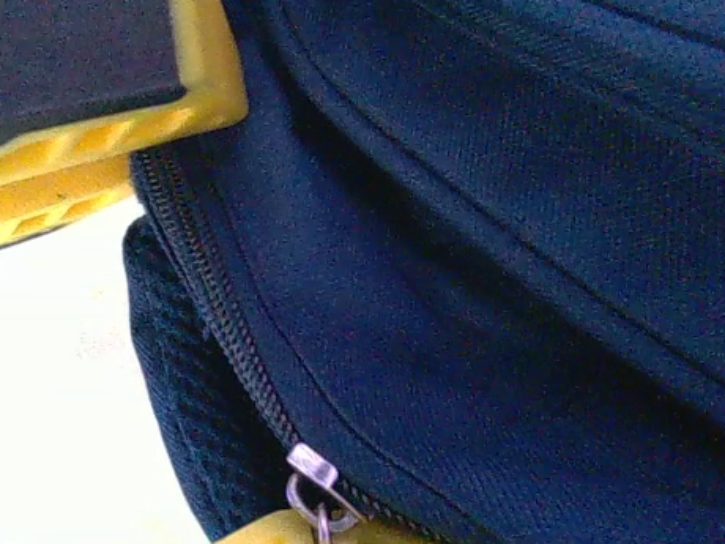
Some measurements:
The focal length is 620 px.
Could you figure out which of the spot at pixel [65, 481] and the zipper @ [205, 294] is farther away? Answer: spot at pixel [65, 481]
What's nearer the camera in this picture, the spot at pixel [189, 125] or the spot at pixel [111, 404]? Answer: spot at pixel [189, 125]
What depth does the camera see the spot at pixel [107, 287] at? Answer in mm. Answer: 181
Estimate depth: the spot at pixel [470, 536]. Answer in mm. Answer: 81
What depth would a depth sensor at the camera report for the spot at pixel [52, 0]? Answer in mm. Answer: 72
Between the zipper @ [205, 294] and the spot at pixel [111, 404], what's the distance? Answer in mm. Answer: 91
